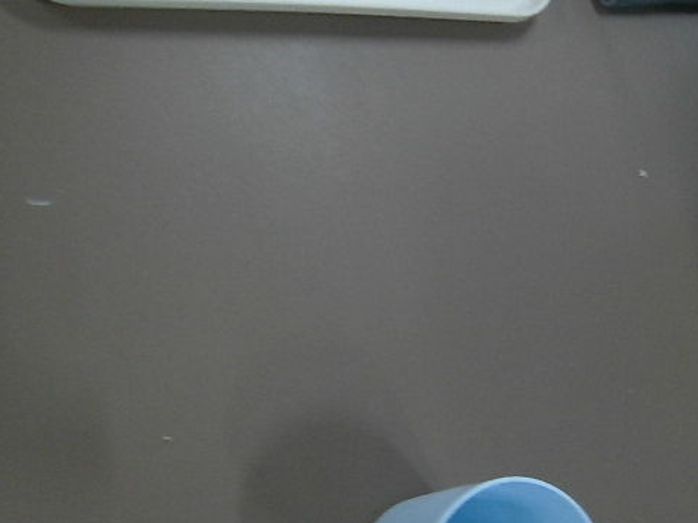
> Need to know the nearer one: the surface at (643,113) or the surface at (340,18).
surface at (340,18)
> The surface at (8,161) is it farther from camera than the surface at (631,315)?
no
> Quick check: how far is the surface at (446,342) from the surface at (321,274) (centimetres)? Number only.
6.8
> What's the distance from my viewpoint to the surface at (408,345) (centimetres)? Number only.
31.3
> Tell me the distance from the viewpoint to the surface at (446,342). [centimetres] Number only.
32.1
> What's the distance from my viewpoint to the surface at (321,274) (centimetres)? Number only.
30.9
